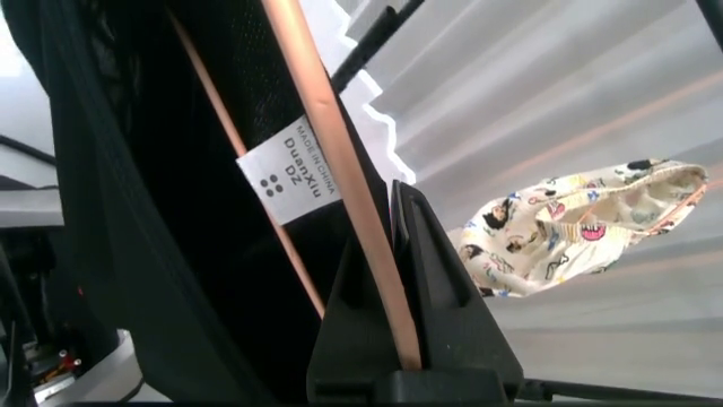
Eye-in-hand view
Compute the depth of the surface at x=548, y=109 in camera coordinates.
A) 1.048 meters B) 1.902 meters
A)
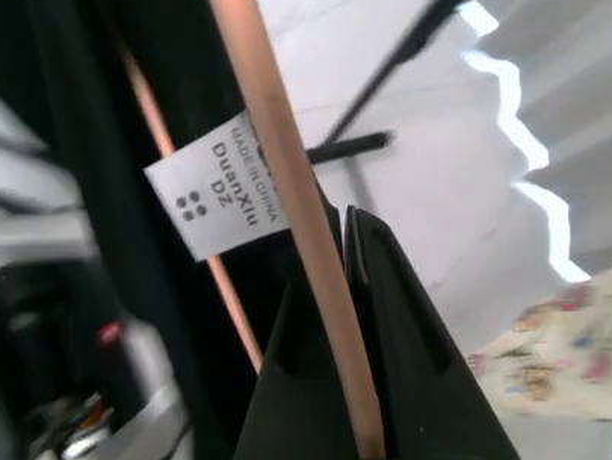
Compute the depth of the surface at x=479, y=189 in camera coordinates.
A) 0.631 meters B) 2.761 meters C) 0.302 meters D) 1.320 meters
D)
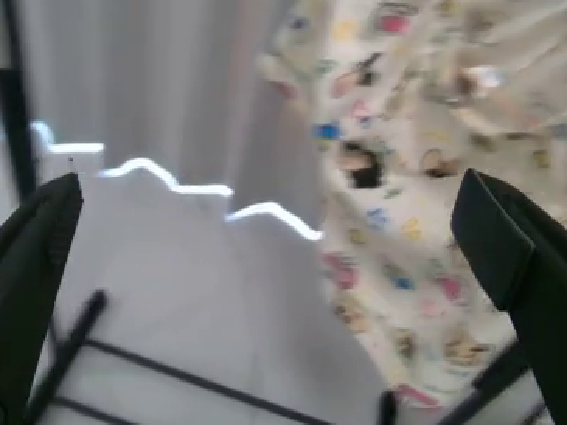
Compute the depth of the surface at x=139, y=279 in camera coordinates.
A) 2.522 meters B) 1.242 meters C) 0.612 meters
B)
